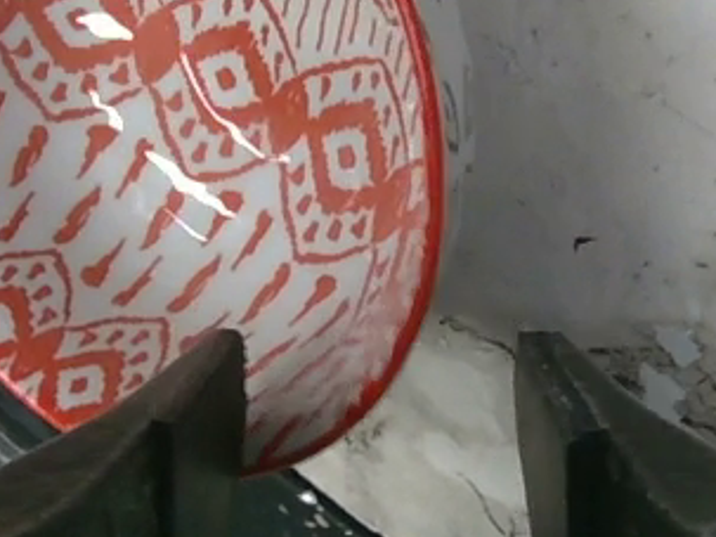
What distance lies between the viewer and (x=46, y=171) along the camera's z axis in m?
0.18

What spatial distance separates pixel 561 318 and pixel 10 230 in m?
0.10

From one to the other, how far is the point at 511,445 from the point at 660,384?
1.40 inches

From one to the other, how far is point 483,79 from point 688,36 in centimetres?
3.7

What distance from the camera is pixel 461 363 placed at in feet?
0.61

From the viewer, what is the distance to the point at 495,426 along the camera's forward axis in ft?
0.62

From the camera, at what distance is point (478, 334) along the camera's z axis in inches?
7.18

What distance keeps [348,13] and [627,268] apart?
0.07m

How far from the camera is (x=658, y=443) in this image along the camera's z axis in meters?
0.09

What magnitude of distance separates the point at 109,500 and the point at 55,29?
12.3 centimetres

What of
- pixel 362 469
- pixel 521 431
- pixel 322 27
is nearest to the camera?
pixel 521 431

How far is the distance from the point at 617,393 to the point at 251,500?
0.470ft

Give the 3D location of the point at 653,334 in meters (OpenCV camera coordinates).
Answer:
(0.053, 0.012, 0.163)

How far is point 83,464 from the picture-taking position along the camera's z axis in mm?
93

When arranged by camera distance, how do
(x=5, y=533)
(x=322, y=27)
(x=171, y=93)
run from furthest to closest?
(x=171, y=93)
(x=322, y=27)
(x=5, y=533)

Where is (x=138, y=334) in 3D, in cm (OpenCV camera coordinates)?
(-4.0, 1.2, 17.6)

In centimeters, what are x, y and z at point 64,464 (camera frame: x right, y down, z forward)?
(-2.8, 1.9, 9.3)

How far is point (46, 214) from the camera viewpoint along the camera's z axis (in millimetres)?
183

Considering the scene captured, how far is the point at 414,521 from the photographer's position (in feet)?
0.68

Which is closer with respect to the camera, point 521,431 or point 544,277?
point 521,431

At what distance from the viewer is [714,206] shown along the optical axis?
14.9 centimetres

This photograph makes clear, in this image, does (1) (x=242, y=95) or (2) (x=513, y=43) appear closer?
(2) (x=513, y=43)

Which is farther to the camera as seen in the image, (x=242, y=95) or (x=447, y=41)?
(x=242, y=95)
